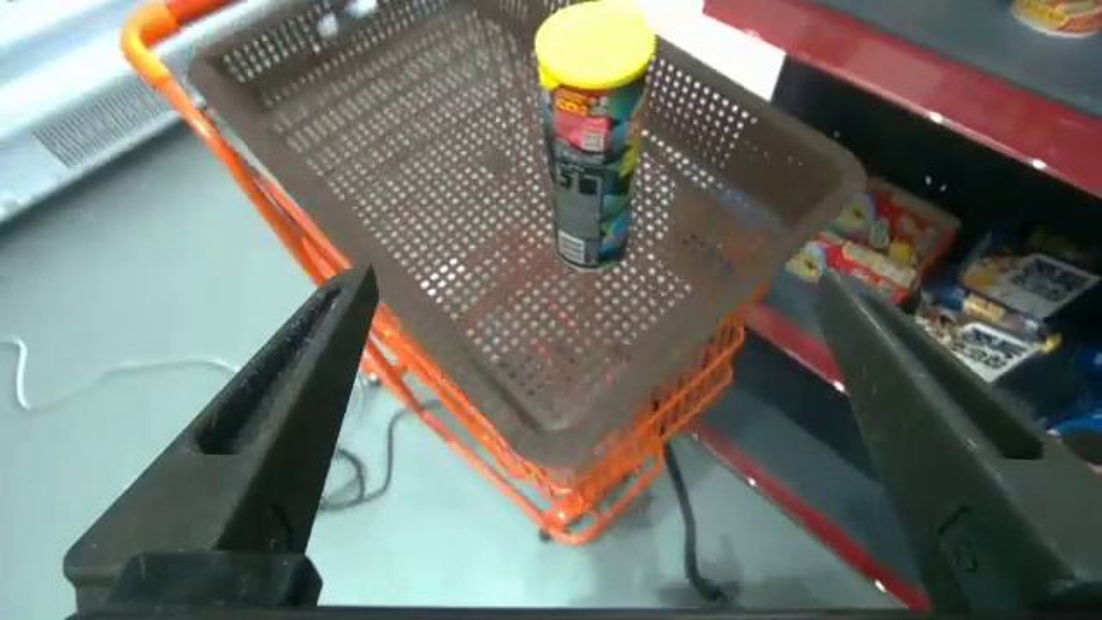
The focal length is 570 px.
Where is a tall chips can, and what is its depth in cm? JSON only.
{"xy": [594, 40], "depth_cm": 34.0}
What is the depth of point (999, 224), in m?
0.672
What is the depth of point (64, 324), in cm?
135.2
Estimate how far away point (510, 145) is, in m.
0.573
